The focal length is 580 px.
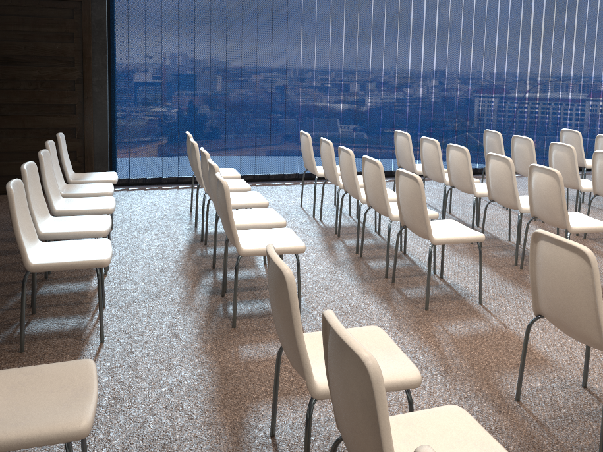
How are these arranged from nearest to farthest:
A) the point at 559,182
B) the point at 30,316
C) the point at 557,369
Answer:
the point at 557,369 < the point at 30,316 < the point at 559,182

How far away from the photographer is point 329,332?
5.80ft

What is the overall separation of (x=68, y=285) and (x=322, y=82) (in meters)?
4.72

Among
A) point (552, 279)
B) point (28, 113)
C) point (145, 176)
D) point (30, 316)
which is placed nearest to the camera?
point (552, 279)

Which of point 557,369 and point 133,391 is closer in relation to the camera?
point 133,391

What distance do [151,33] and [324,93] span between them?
8.01ft

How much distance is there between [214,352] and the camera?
335cm

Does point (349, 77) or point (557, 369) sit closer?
point (557, 369)

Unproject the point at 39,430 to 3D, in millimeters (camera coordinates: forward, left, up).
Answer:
(1862, 785, -605)

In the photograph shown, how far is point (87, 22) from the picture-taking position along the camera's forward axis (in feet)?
21.6

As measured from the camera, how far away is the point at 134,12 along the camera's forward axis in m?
6.89

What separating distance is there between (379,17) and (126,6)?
3.42 m

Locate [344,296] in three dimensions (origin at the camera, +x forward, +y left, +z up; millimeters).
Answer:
(4164, -300, -482)

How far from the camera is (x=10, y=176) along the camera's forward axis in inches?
271

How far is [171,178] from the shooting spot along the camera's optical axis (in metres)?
7.59

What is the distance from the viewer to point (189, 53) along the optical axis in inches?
284

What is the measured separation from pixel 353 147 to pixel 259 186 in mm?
1515

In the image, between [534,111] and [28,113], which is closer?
[28,113]

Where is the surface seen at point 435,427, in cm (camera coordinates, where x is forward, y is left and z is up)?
(193, -42, -62)

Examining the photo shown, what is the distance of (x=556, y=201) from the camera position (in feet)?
13.9

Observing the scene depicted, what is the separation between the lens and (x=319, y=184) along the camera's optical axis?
26.0 feet

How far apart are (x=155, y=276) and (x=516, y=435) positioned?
2744mm

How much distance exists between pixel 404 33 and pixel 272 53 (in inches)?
77.5
